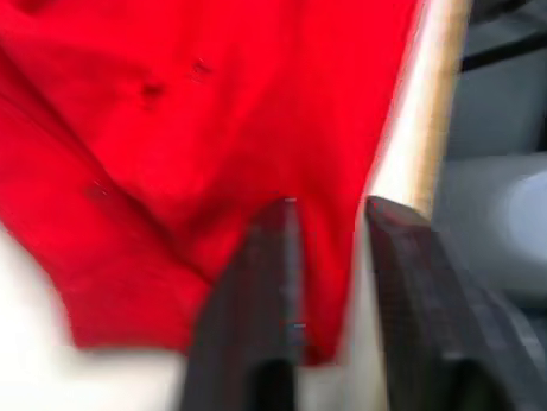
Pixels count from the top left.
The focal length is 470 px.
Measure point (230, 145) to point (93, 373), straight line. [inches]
2 inches

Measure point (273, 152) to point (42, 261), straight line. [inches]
2 inches

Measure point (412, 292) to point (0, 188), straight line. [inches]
3 inches

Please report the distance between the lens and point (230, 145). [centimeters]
10 centimeters

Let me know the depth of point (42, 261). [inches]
4 inches

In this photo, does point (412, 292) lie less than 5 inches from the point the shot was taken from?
Yes

